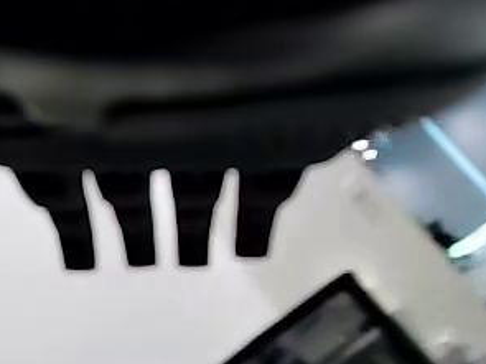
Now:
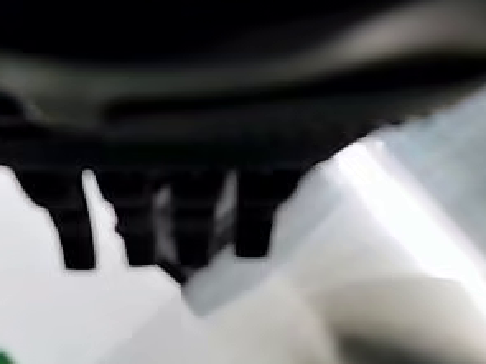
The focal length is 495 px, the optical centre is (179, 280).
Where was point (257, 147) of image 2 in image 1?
on the gripper
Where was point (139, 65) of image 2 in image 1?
on the gripper
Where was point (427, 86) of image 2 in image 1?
on the gripper
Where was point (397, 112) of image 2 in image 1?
on the gripper
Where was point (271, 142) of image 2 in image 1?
on the gripper
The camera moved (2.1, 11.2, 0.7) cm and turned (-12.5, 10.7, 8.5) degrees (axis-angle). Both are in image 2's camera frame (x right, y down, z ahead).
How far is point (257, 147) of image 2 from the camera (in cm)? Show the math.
Match in image 1: it moves with the camera, so can't triangulate
Depth by eye ≈ 6.9 cm
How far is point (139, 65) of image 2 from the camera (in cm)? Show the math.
Match in image 1: it moves with the camera, so can't triangulate
Depth by eye ≈ 5.0 cm
